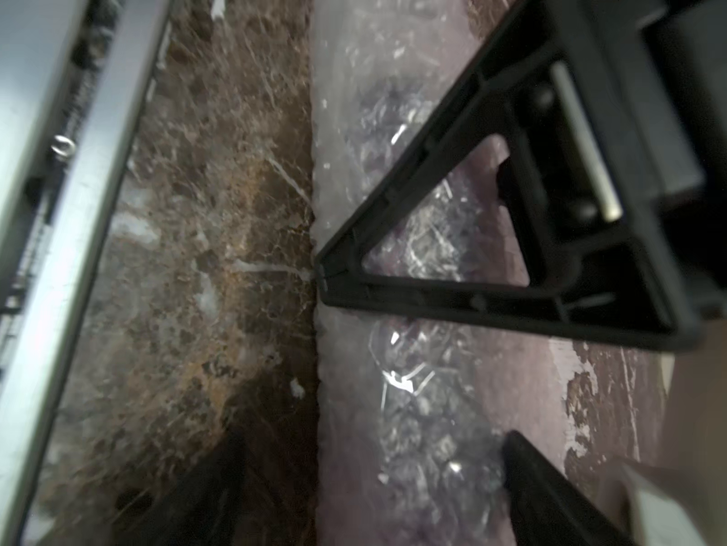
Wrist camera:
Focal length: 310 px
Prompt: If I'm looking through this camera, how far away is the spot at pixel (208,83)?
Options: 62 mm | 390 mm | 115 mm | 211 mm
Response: 115 mm

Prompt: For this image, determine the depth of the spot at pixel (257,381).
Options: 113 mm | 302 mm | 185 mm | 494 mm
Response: 113 mm

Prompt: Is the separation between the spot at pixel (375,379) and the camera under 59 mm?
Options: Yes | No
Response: No

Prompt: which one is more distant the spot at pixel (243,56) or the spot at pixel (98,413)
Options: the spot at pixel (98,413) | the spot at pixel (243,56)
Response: the spot at pixel (243,56)

